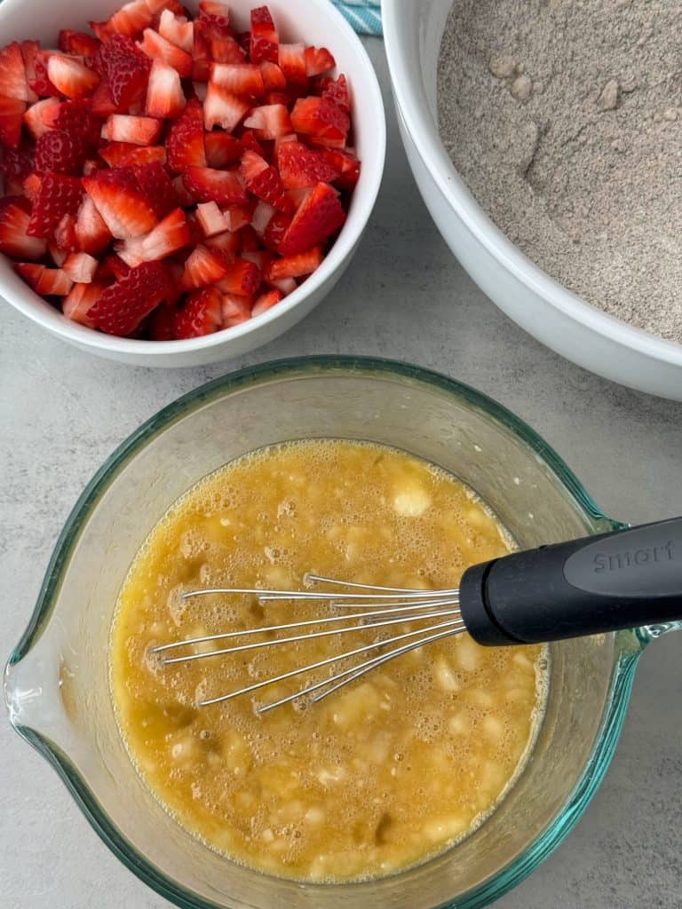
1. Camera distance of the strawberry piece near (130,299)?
About 504 mm
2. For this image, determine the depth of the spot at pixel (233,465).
About 527 mm
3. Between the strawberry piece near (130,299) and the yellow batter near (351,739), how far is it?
About 166 mm
